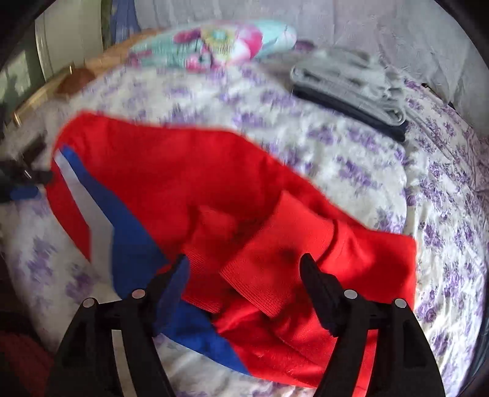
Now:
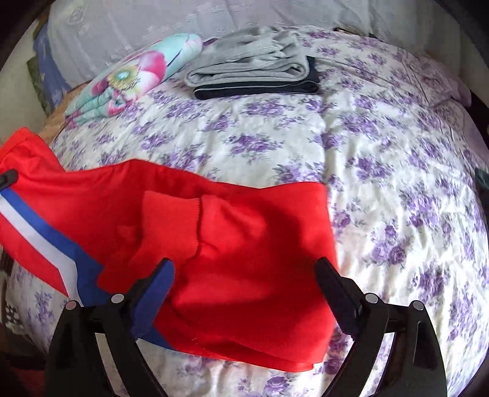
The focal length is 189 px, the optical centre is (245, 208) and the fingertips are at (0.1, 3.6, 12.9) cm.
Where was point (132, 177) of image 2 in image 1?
[225, 152]
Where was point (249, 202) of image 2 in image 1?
[369, 240]
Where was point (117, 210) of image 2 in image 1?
[195, 182]
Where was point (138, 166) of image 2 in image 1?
[235, 142]
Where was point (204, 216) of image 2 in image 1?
[337, 243]
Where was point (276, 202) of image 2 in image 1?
[392, 249]
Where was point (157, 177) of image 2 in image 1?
[264, 167]
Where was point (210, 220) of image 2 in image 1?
[339, 247]
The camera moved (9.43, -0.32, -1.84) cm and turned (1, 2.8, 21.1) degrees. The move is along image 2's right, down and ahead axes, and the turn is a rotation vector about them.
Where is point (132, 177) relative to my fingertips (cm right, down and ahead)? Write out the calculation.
Same point in image 1: (225, 152)
Lens distortion: too large to triangulate
Estimated depth: about 19.9 cm
Right of the camera: about -13.8 cm
Down from the camera: about -3.8 cm
Offset = (right, down, depth) - fingertips = (-13.8, -3.8, 19.9) - (0.1, 3.6, 12.9) = (-13.9, -7.4, 7.0) cm
Between the fingers? no
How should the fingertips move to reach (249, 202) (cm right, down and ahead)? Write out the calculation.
Same point in image 1: (369, 240)
Lens distortion: too large to triangulate
Estimated depth: about 14.4 cm
Right of the camera = (x - centre x) * depth / focal length = (249 - 245) * 14.4 / 189 = 0.3 cm
Down from the camera = (y - centre y) * depth / focal length = (202 - 208) * 14.4 / 189 = -0.5 cm
Offset = (right, down, depth) - fingertips = (0.3, -0.5, 14.4) - (0.1, 3.6, 12.9) = (0.2, -4.1, 1.5) cm
Between the fingers? no
